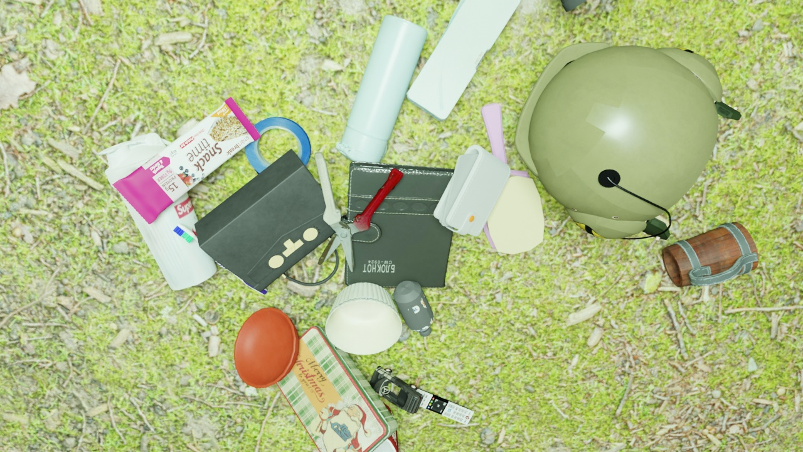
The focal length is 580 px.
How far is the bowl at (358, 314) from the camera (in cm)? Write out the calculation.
Opposite edges: (325, 323), (402, 323)
Real span parallel to the image plane ≈ 11.8 cm
Apparent span = 402 - 325 = 77 px
Distance = focal length * real span / apparent span = 580 * 11.8 / 77 = 88.9 cm
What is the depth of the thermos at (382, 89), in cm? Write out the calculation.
Opposite edges: (408, 21), (356, 162)
Real span parallel to the image plane ≈ 21.1 cm
Apparent span = sqrt((408 - 356)^2 + (162 - 21)^2) = 150 px
Distance = focal length * real span / apparent span = 580 * 21.1 / 150 = 81.6 cm
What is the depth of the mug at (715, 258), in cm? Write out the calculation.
Opposite edges: (667, 273), (754, 242)
Real span parallel to the image plane ≈ 14.1 cm
Apparent span = sqrt((754 - 667)^2 + (273 - 242)^2) = 92 px
Distance = focal length * real span / apparent span = 580 * 14.1 / 92 = 88.9 cm
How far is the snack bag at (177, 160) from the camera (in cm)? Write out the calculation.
Opposite edges: (130, 204), (245, 115)
Real span parallel to the image plane ≈ 19.7 cm
Apparent span = sqrt((245 - 130)^2 + (204 - 115)^2) = 145 px
Distance = focal length * real span / apparent span = 580 * 19.7 / 145 = 78.8 cm
